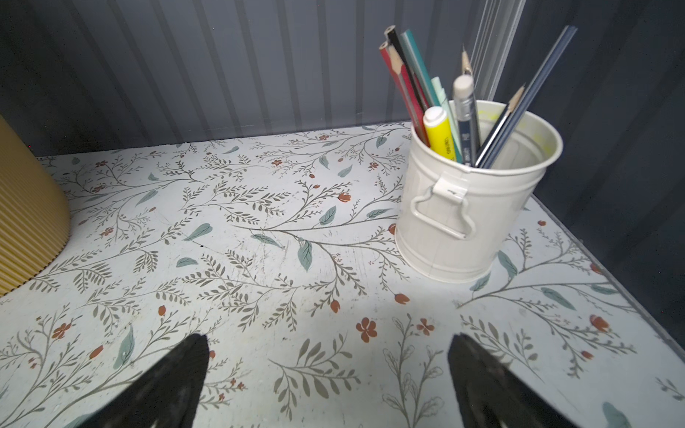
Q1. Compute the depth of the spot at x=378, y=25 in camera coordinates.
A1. 14.5 inches

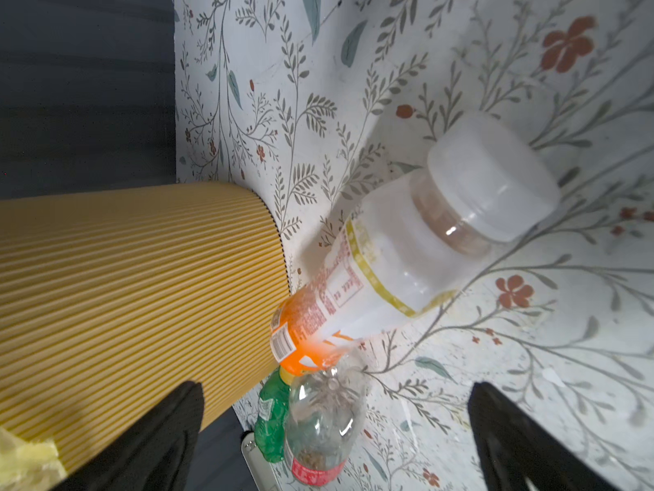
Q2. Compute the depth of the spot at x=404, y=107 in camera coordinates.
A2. 5.4 inches

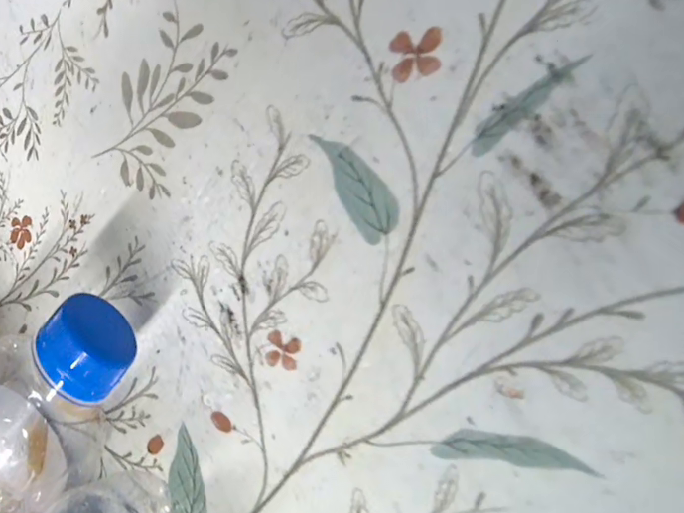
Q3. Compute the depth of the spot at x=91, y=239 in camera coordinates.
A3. 9.7 inches

